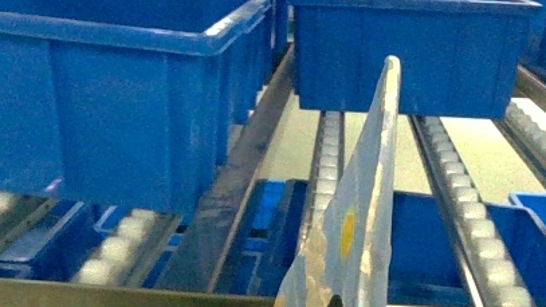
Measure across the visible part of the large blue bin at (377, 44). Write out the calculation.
Physical span ~ 31.5 cm
Endpoints: (297, 40), (519, 52)
Span in the image = sqrt((519 - 297)**2 + (52 - 40)**2) = 222 px
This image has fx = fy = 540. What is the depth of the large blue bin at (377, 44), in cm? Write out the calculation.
Depth = focal length * physical span / span in the image = 540 * 31.5 / 222 = 76.6 cm
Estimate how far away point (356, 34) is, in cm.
74.7
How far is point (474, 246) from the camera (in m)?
0.486
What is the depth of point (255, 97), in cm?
73.3
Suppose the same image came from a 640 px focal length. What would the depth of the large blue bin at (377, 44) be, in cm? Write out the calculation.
Depth = focal length * physical span / span in the image = 640 * 31.5 / 222 = 90.8 cm
